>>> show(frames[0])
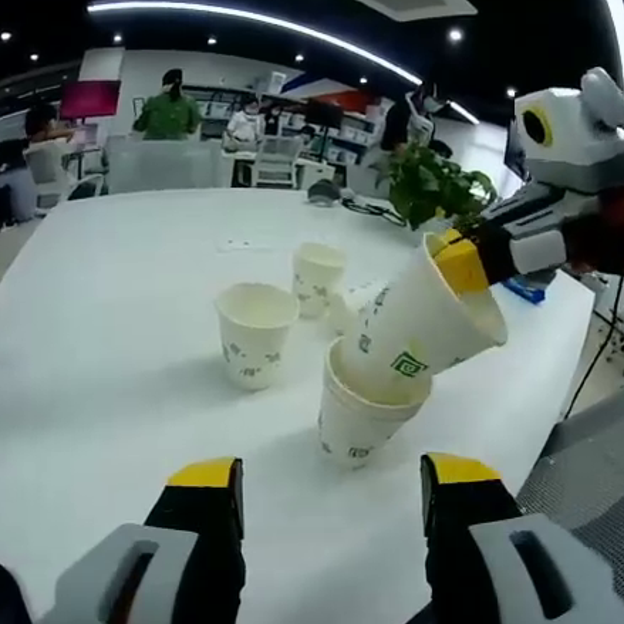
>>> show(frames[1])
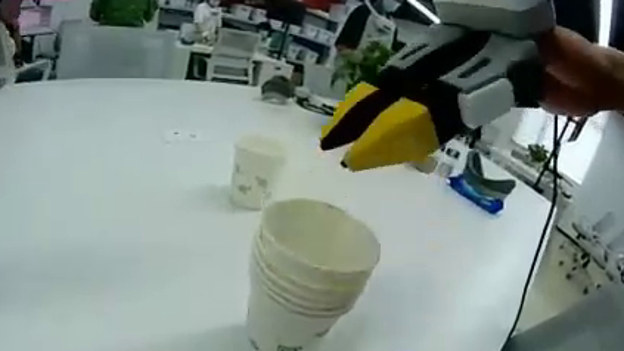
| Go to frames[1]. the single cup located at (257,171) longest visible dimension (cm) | 10 |
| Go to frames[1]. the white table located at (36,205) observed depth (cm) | 28 |
